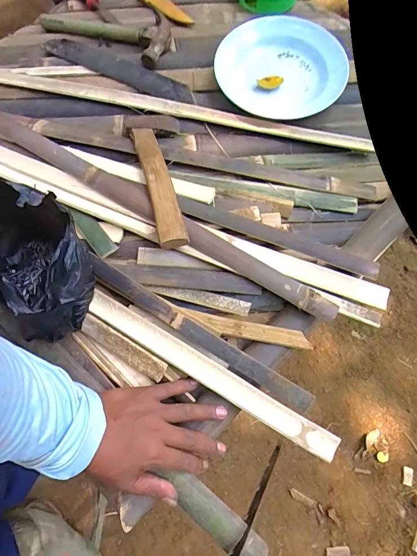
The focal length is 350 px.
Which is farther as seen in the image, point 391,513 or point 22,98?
point 391,513

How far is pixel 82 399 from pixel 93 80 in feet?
1.86

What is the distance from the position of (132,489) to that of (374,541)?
0.94 m

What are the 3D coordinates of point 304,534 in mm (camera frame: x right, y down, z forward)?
(265, 707, 966)

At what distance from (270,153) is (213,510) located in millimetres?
510

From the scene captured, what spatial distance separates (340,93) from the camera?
0.57 m

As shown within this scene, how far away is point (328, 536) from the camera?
3.180ft

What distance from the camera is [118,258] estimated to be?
1.607 feet

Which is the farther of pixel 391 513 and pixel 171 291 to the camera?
pixel 391 513

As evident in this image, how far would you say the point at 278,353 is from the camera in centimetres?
44.9

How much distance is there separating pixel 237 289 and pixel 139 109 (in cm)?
36.2

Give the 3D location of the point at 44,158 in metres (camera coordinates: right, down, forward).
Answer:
(-0.245, -0.179, 0.525)

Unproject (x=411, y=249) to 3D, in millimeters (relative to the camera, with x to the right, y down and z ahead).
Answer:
(734, -103, 1268)

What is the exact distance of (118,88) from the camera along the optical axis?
2.054 feet

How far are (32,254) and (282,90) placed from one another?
49.4 cm

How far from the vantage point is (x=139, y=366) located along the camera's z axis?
441mm

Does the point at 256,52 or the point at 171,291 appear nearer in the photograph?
the point at 171,291

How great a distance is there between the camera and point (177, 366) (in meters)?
0.44

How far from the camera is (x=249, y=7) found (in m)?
0.69

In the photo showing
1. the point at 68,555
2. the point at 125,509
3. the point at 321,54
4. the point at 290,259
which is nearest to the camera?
the point at 125,509

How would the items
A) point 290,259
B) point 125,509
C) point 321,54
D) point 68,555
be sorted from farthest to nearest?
point 68,555 → point 321,54 → point 290,259 → point 125,509

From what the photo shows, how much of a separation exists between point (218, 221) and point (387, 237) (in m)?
0.24

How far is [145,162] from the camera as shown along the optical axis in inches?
20.06
